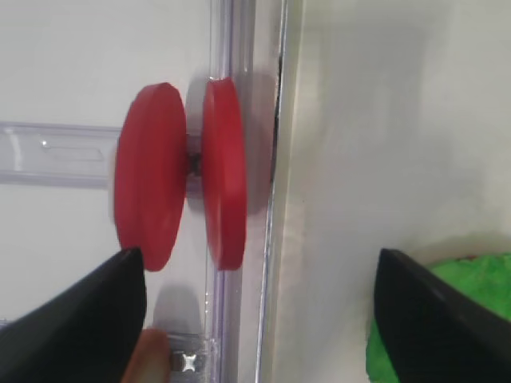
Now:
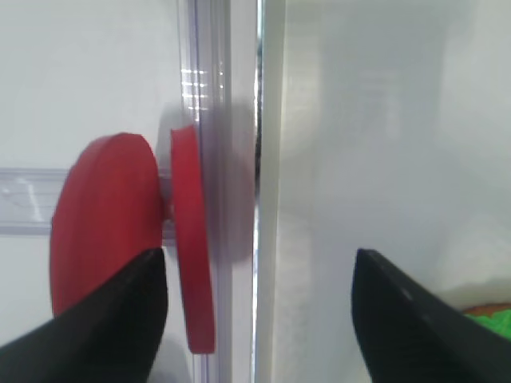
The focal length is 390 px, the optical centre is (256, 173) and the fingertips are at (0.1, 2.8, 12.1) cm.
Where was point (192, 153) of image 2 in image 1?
[232, 103]
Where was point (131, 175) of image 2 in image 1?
[169, 127]
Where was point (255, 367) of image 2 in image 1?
[262, 313]
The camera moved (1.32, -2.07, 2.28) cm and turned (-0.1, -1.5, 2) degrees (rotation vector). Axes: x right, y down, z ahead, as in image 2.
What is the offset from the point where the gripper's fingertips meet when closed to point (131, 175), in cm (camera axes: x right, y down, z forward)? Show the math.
Match in image 1: (169, 127)
Lens distortion: small
Without the rotation = (169, 127) rotated by (0.1, 1.5, -2) degrees = (178, 129)
Parallax in x = 178 - 131 = 47 px
Pixels from centre = 178 - 256 = -78 px
Depth = (focal length · move right - pixels from centre · move ahead) / parallax = (390 · 1.32 - (-78) · 2.28) / 47 = (514.8 - (-177.84)) / 47 = 692.64 / 47 = 14.7 cm
Right of the camera = (x - centre x) · depth / focal length = (131 - 256) · 14.7 / 390 = -4.7 cm
Down from the camera = (y - centre y) · depth / focal length = (175 - 173) · 14.7 / 390 = 0.1 cm
From the fingertips = (right, down, depth) - fingertips = (-4.7, 0.1, 14.7) - (0.1, 2.8, 12.1) = (-4.8, -2.7, 2.6) cm
Between the fingers? no
